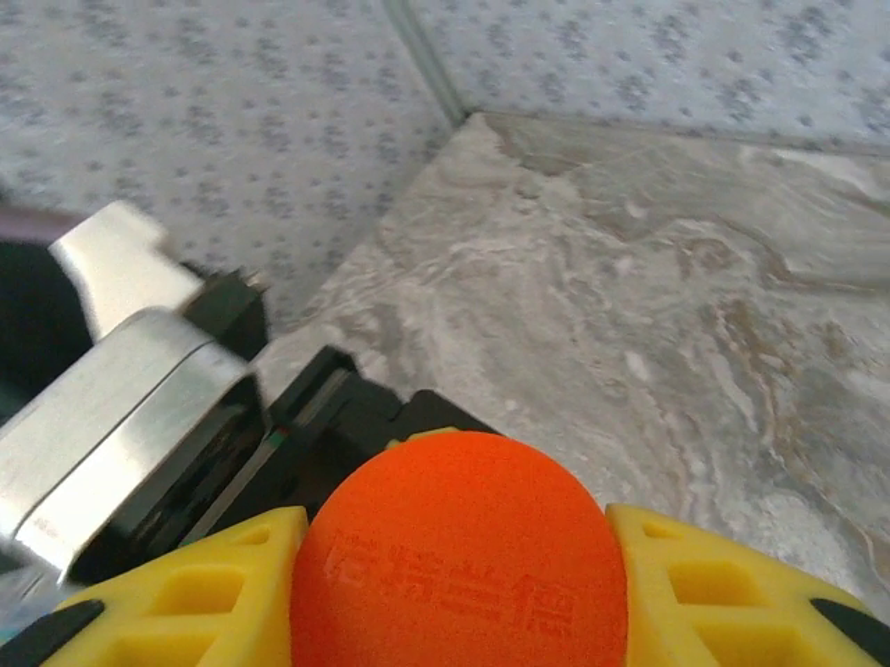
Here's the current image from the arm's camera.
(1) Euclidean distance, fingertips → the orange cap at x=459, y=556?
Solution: 2cm
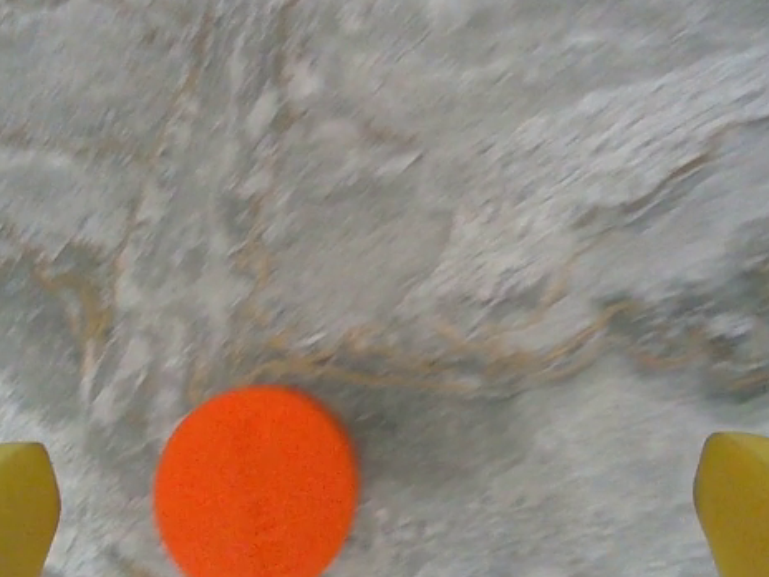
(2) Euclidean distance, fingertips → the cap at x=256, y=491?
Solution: 8cm
